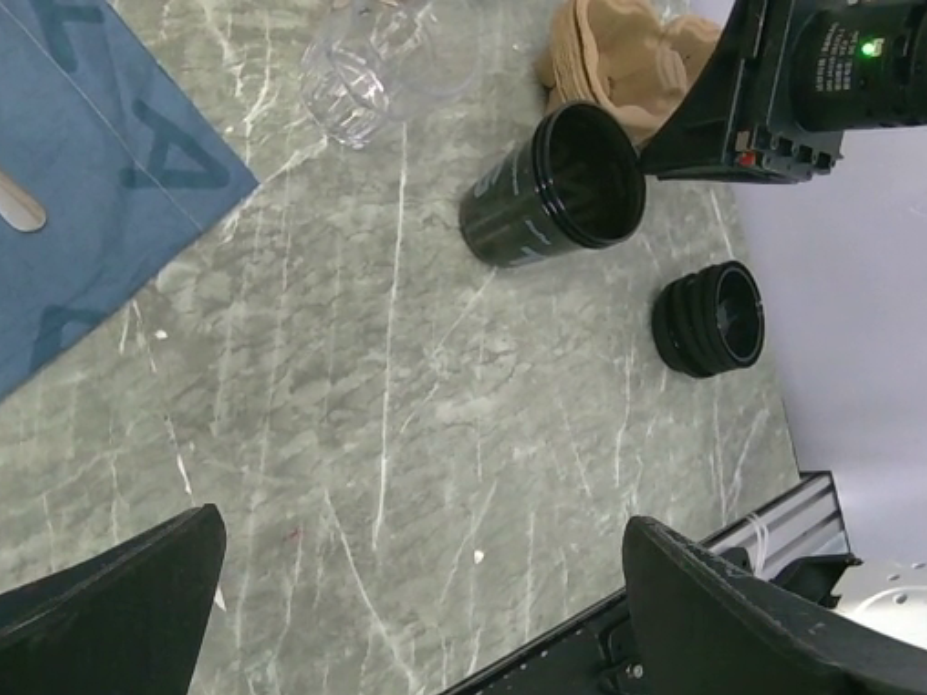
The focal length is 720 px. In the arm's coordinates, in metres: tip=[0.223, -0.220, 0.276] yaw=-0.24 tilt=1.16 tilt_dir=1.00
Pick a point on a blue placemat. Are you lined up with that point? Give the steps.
Blue placemat: at (46, 82)
Where the gripper would land, going straight down: (124, 545)
Error right in the image ≈ -0.060 m
Error up in the image ≈ 0.227 m
Image right, in the arm's axes = (cos(yaw), sin(yaw)) = (cos(-0.24), sin(-0.24)) = (0.971, -0.238)
Image up, in the arm's axes = (-sin(yaw), cos(yaw)) = (0.238, 0.971)
Move = error right × image right + error up × image up = -0.060 × (0.971, -0.238) + 0.227 × (0.238, 0.971) = (-0.004, 0.235) m
New position = tip + move = (0.223, -0.220) + (-0.004, 0.235) = (0.219, 0.015) m
Distance to move = √((-0.004)² + 0.235²) = 0.235 m
Lined up (within 0.02 m)? 0.235 ≥ 0.02, so no
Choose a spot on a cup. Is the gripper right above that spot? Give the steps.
Cup: at (583, 165)
Where the gripper would land, going straight down: (124, 545)
Error right in the image ≈ 0.250 m
Error up in the image ≈ 0.261 m
Image right, in the arm's axes = (cos(yaw), sin(yaw)) = (cos(-0.24), sin(-0.24)) = (0.971, -0.238)
Image up, in the arm's axes = (-sin(yaw), cos(yaw)) = (0.238, 0.971)
Move = error right × image right + error up × image up = 0.250 × (0.971, -0.238) + 0.261 × (0.238, 0.971) = (0.305, 0.194) m
New position = tip + move = (0.223, -0.220) + (0.305, 0.194) = (0.528, -0.026) m
Distance to move = √(0.305² + 0.194²) = 0.361 m
Lined up (within 0.02 m)? 0.361 ≥ 0.02, so no
